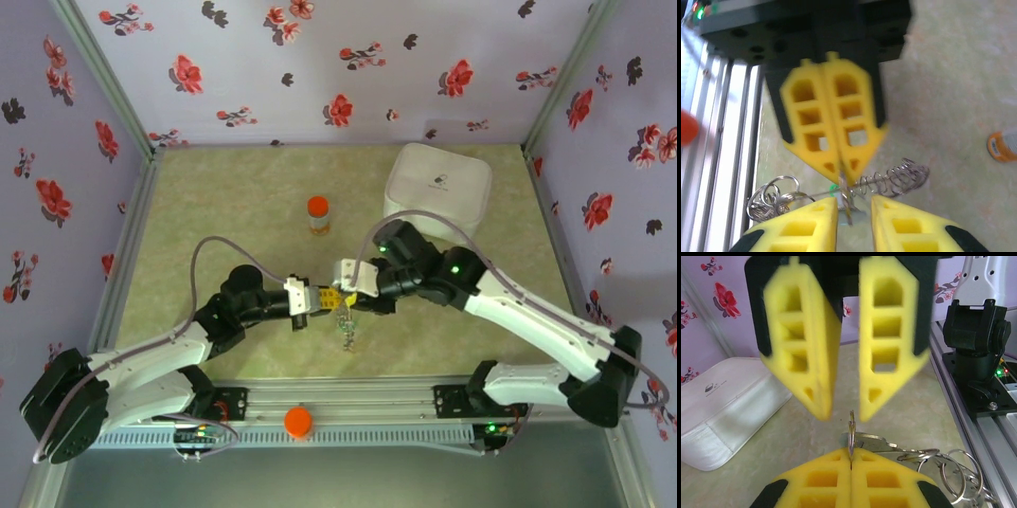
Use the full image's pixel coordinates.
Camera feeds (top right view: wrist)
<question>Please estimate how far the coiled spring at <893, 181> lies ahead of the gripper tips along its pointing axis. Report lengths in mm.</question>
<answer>about 177 mm</answer>
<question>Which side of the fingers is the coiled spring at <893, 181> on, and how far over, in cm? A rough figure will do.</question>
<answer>6 cm right</answer>
